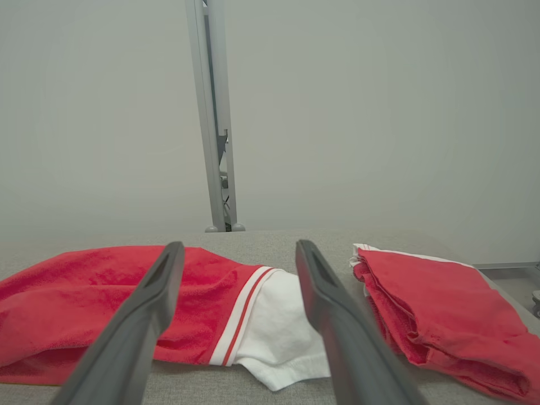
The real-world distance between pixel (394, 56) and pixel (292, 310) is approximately 25.9 in.
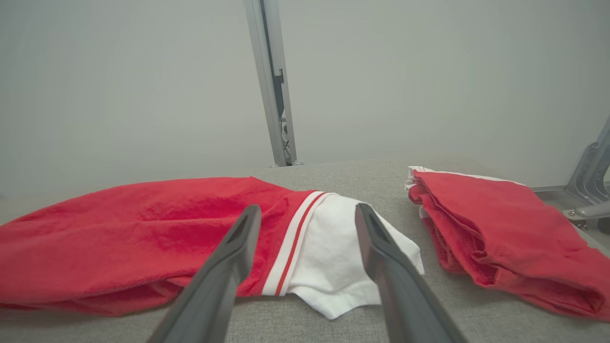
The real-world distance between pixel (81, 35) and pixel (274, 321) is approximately 31.5 in.
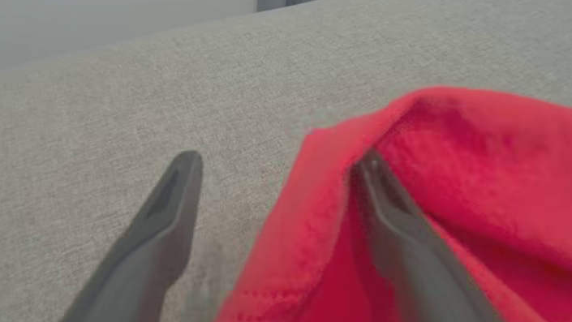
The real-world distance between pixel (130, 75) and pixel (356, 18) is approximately 6.3 in.
